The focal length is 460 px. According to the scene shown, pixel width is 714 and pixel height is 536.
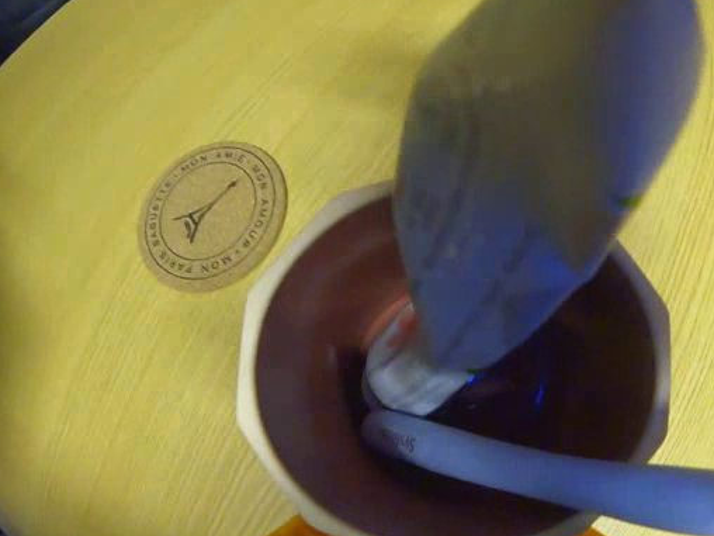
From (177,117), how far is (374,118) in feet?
0.446

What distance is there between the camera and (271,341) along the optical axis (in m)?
0.081

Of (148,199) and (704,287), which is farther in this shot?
(148,199)

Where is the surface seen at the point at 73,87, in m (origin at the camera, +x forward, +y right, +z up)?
(0.319, -0.264, 0.183)

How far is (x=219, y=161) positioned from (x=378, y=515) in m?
0.232

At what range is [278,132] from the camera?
25.0 cm

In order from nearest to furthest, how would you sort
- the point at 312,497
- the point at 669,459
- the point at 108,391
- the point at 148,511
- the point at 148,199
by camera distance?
1. the point at 312,497
2. the point at 669,459
3. the point at 148,511
4. the point at 108,391
5. the point at 148,199

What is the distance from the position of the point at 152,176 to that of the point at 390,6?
0.206m

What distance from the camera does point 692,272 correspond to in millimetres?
174

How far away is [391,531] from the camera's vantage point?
71mm

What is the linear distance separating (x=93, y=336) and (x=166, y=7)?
13.23 inches

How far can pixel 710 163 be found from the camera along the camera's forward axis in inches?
7.45

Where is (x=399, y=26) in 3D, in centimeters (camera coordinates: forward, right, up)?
(26.2, 2.2, 18.4)

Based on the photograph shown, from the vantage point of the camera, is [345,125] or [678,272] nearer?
[678,272]

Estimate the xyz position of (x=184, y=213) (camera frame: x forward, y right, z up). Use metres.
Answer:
(0.245, -0.099, 0.036)

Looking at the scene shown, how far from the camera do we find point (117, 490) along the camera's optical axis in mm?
202

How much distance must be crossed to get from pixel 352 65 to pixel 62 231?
227 mm

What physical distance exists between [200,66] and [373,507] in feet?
1.065

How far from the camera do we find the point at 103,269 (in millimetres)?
245

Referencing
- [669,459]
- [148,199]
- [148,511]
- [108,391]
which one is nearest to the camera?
[669,459]

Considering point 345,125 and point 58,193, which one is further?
point 58,193

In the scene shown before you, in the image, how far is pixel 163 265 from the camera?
0.237 m

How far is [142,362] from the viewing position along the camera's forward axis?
22.2cm
